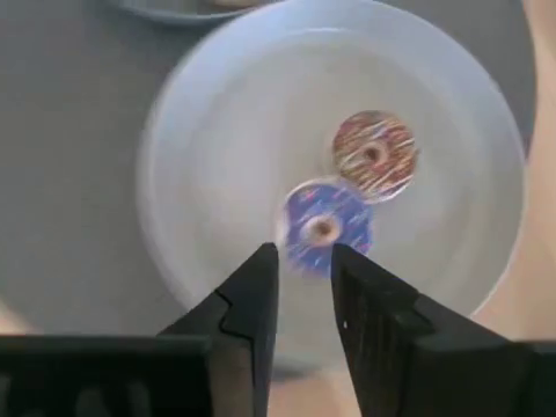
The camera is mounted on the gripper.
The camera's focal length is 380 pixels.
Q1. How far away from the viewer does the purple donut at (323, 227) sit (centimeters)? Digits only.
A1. 18.7

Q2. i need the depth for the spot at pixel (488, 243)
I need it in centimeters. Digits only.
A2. 19.9

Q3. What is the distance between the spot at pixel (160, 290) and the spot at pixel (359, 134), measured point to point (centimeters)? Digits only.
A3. 13.4

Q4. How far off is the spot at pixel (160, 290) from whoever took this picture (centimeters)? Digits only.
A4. 19.8

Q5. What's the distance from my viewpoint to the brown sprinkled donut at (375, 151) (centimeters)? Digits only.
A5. 19.8

